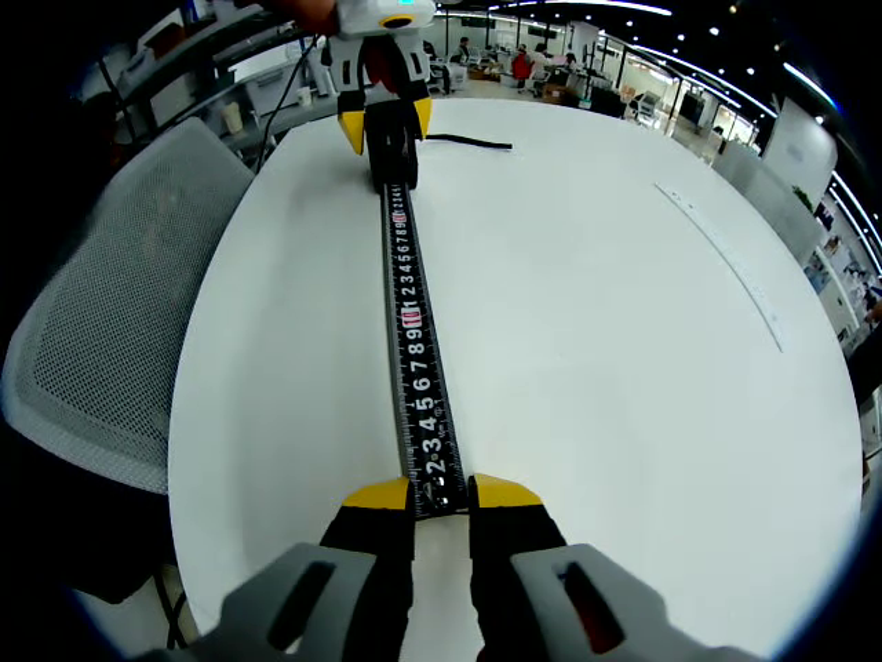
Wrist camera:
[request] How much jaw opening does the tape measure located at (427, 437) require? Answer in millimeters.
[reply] around 25mm
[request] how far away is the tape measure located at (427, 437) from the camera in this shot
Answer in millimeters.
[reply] around 125mm
